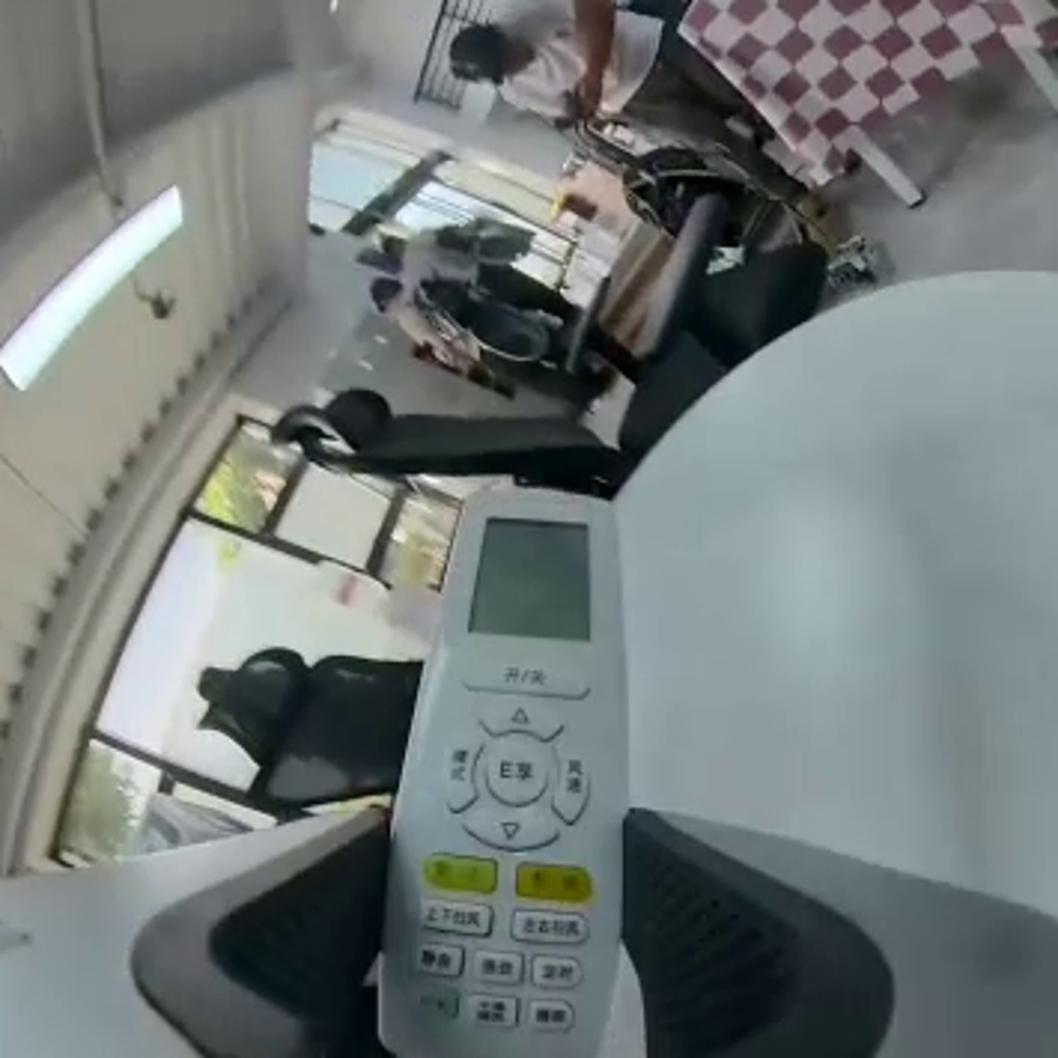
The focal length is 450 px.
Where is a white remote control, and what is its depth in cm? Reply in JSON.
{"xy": [511, 803], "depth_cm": 9.1}
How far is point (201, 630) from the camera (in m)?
2.71
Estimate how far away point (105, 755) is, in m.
2.29
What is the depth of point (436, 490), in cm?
349.2
